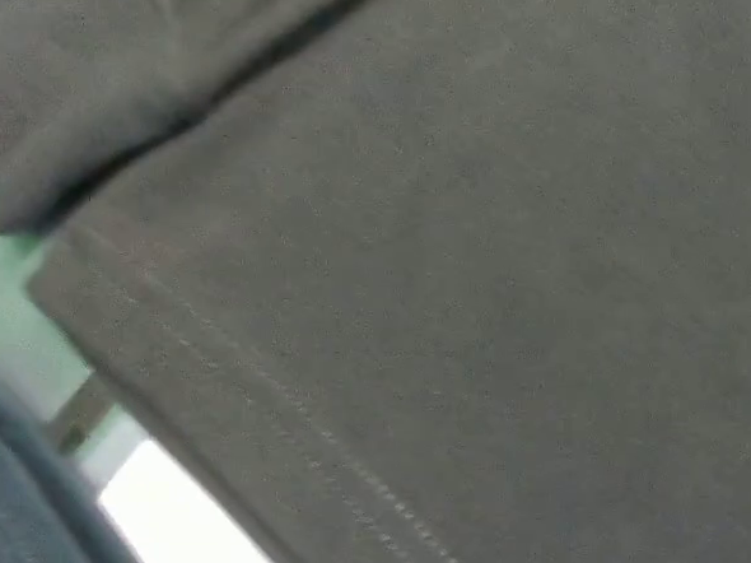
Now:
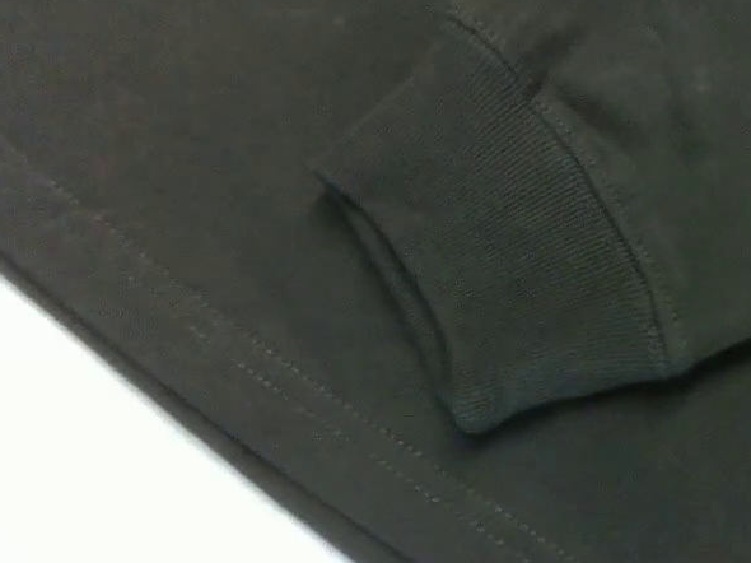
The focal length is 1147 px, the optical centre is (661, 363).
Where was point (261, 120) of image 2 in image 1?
out of view
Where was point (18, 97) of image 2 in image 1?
[504, 507]
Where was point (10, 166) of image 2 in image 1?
out of view
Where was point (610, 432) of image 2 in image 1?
out of view
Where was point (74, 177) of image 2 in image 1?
out of view
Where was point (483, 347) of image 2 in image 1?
out of view
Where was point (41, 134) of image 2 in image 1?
[532, 561]
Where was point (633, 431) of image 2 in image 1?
out of view
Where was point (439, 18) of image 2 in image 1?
out of view
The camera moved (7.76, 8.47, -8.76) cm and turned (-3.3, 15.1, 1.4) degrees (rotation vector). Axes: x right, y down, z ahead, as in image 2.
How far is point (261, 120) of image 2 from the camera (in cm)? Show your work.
In image 1: out of view, so can't triangulate
Depth by eye ≈ 29.2 cm
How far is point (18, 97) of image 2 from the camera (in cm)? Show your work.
In image 1: (504, 507)
Lens distortion: small
Without the rotation = (504, 507) rotated by (3.3, -15.1, -1.4) degrees = (182, 456)
Shift in y = 456 - 97 = 359 px
Pixels from centre = 456 - 363 = 93 px
Depth = (focal length × move down - pixels from centre × move ahead) / shift = (1147 × 8.47 - 93 × (-8.76)) / 359 = (9715.09 - (-814.68)) / 359 = 10529.77 / 359 = 29.3 cm
